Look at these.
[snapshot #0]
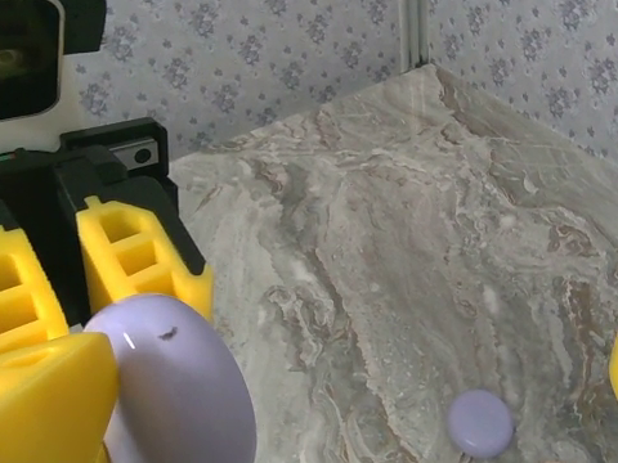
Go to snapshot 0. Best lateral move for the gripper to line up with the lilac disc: right.
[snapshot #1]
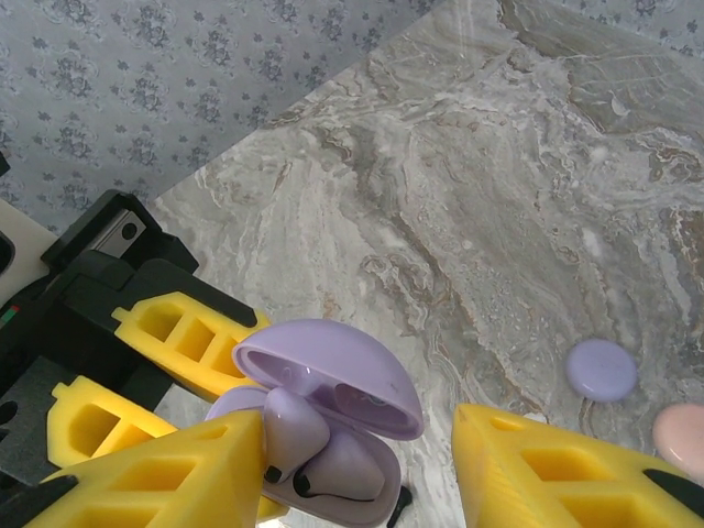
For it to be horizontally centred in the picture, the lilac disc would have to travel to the left.
